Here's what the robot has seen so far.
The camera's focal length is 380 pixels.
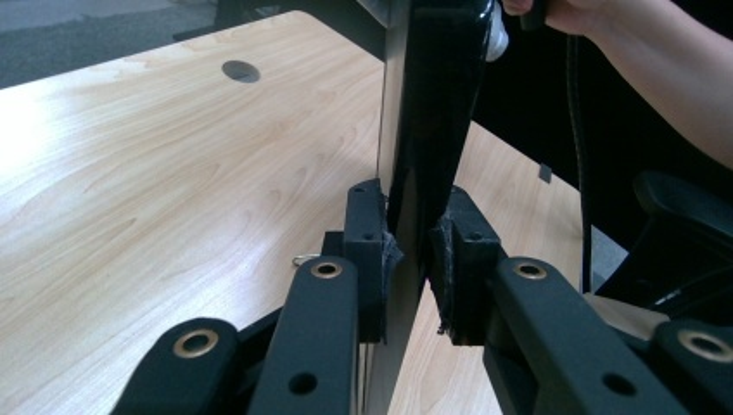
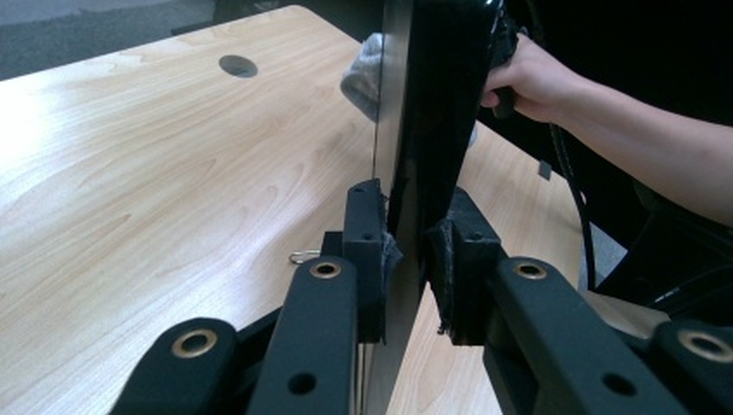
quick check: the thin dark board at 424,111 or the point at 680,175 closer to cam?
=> thin dark board at 424,111
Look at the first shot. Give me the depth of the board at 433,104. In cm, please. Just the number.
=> 7.5
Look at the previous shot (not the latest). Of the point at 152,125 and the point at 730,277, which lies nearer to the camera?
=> point at 152,125
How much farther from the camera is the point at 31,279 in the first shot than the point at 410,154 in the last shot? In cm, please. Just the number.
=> 17.7
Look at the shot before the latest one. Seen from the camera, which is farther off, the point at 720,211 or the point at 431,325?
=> point at 720,211
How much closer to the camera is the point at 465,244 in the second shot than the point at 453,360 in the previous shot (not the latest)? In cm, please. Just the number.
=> 25.4
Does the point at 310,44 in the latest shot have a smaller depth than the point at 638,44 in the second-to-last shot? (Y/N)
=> N
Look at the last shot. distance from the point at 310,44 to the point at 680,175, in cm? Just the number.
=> 51.9
